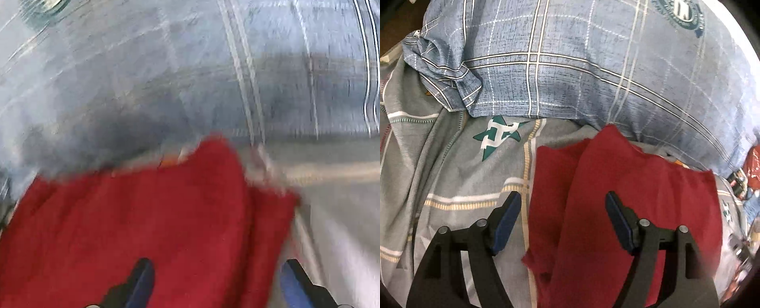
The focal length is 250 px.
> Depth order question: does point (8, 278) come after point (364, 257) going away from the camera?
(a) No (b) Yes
b
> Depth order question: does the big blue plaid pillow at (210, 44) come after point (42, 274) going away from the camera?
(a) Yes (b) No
a
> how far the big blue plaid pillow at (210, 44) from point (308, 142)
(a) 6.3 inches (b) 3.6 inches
a
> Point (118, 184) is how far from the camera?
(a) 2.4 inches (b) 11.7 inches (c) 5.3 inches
b
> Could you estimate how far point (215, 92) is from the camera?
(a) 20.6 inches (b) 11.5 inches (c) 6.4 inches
b
